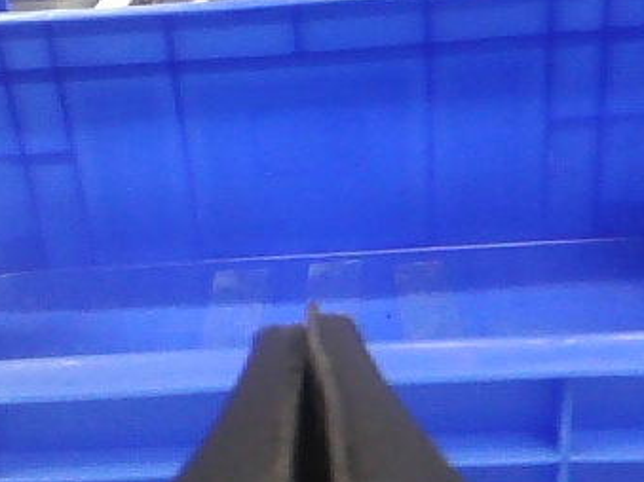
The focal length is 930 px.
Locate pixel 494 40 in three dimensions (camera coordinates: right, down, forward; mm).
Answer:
(93, -107, 496)

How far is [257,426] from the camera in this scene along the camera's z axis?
8.9cm

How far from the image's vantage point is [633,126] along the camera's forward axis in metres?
0.52

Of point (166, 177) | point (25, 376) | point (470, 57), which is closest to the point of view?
point (25, 376)

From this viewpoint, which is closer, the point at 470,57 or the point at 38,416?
the point at 38,416

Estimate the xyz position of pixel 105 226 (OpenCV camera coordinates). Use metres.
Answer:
(-0.128, -0.008, 0.552)

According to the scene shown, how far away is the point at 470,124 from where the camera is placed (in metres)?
0.52

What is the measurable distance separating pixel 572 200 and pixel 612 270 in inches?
1.75

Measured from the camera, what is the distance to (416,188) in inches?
21.21

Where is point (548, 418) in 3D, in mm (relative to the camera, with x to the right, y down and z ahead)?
(52, 40, 225)

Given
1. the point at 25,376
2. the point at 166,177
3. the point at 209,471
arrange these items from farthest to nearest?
the point at 166,177
the point at 25,376
the point at 209,471

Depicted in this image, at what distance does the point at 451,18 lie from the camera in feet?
1.60

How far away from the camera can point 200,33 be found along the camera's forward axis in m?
0.49

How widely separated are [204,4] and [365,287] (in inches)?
7.11

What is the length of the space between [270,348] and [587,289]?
43.7 cm

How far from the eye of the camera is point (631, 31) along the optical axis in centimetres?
49.5

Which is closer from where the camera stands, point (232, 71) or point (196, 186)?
point (232, 71)

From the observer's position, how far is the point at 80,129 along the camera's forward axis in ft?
1.71

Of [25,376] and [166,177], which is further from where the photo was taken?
[166,177]

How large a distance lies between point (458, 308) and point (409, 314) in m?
0.03

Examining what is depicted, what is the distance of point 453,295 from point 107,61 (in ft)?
0.75

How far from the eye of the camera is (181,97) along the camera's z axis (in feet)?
1.68

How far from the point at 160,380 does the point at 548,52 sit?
34.5 cm
